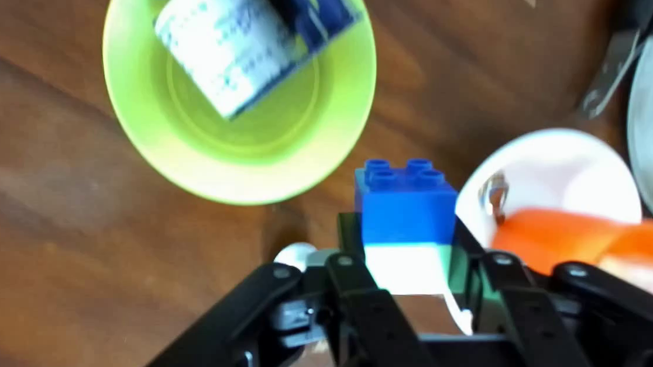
the spot at (407, 185) range from camera (centimetres)	15
deeper of the spot at (21, 87) and the spot at (408, 3)	spot at (408, 3)
greater camera distance (the spot at (7, 331), the spot at (371, 218))	spot at (7, 331)
range to the spot at (243, 250) (centimetres)	26
true distance the spot at (407, 80) to the spot at (243, 250) (centimetres)	14
